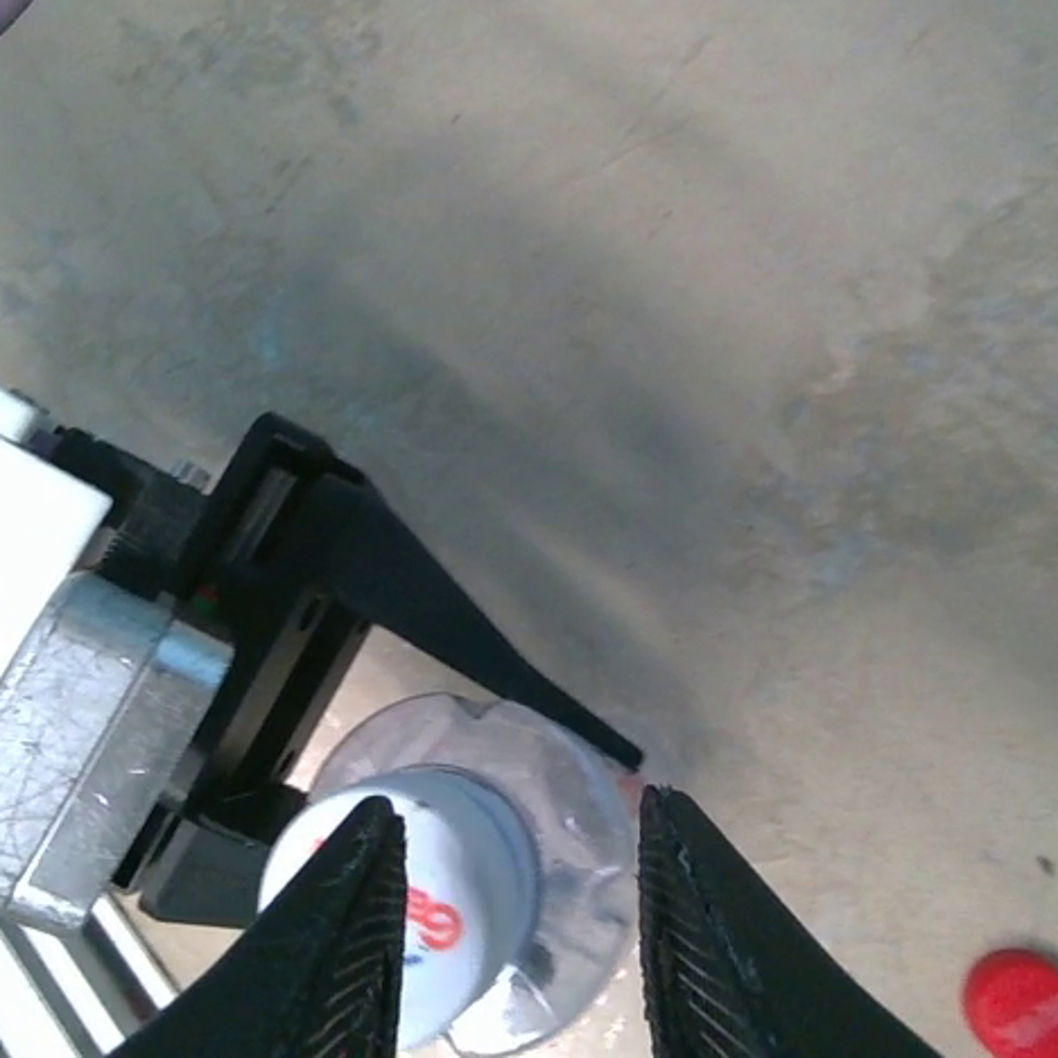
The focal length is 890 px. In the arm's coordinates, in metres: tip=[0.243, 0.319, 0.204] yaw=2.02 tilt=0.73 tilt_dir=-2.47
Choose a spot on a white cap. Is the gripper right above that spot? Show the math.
White cap: pixel (421, 898)
Where the gripper would land: (554, 823)
Gap right in the picture ≈ -0.016 m
Gap up in the picture ≈ -0.009 m
Picture right, in the arm's axes = (cos(yaw), sin(yaw)) = (cos(2.02), sin(2.02)) = (-0.434, 0.901)
Picture up, in the arm's axes = (-sin(yaw), cos(yaw)) = (-0.901, -0.434)
Move = gap right · picture right + gap up · picture up = -0.016 · (-0.434, 0.901) + (-0.009) · (-0.901, -0.434) = (0.015, -0.011) m
Target = tip + move = (0.243, 0.319) + (0.015, -0.011) = (0.258, 0.308) m
Distance to move = √(0.015² + (-0.011)²) = 0.019 m
Lined up (within 0.02 m)? 0.019 < 0.02, so yes
